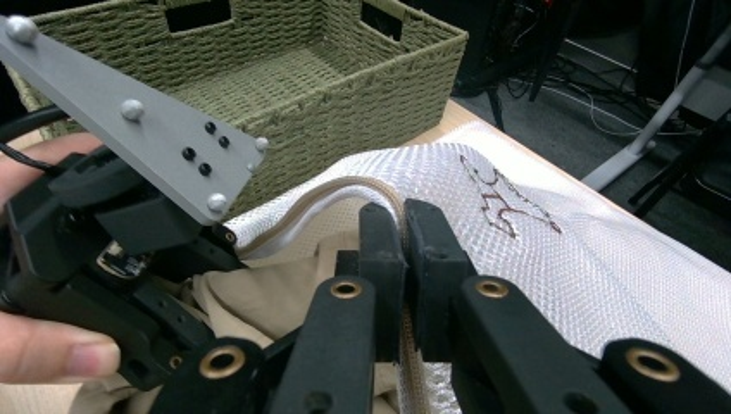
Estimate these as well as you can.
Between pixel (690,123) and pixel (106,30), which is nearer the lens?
pixel (106,30)
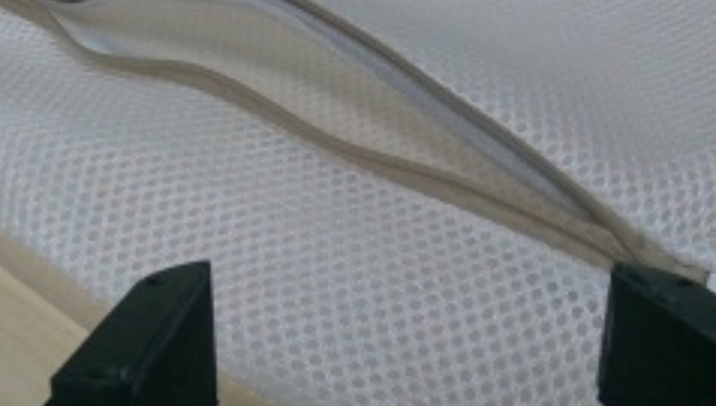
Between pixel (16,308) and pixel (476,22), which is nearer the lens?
pixel (16,308)
